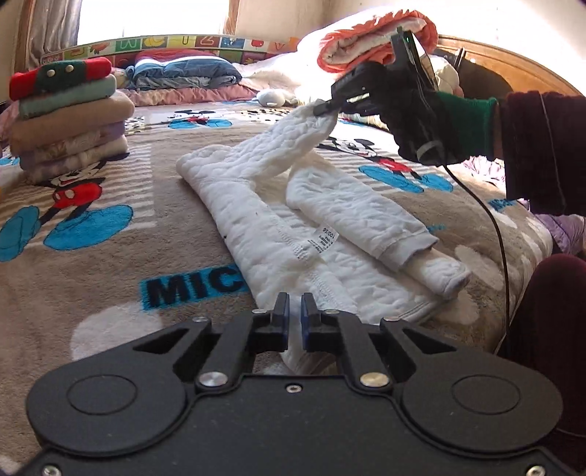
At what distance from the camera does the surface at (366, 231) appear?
236 mm
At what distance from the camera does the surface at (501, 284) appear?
258 mm
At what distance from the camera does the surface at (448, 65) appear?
755 mm
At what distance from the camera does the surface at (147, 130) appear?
595 mm
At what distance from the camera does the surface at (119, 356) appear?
59 mm
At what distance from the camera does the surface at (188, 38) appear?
1261 mm
